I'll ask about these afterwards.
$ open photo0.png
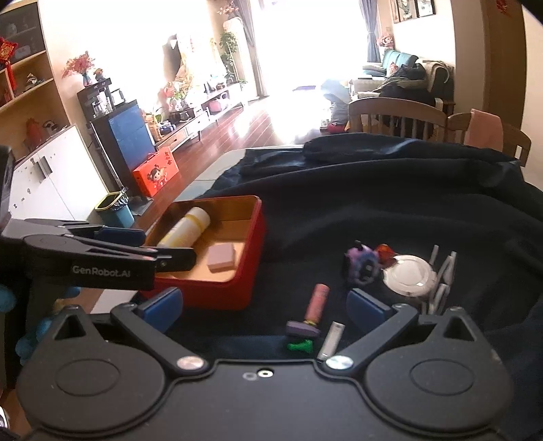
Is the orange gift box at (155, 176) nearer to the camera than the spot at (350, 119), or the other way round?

spot at (350, 119)

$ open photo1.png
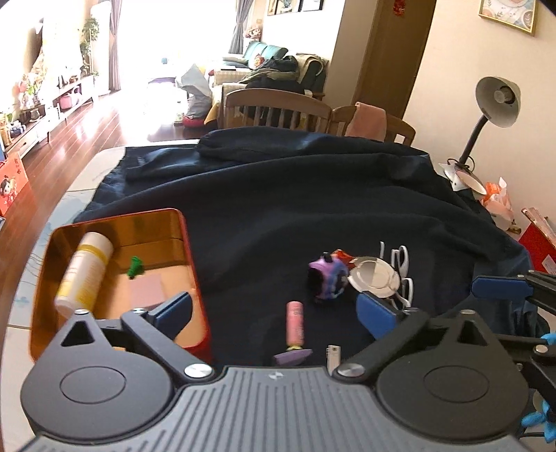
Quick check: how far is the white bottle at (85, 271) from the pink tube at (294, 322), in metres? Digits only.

0.24

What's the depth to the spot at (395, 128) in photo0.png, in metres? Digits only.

1.04

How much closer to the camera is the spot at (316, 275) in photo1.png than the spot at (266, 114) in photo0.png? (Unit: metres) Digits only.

3.48

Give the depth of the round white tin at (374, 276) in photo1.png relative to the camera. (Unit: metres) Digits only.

0.32

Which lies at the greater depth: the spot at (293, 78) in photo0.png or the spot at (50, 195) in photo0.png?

spot at (293, 78) in photo0.png

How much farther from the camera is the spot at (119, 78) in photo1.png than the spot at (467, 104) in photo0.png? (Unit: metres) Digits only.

1.82

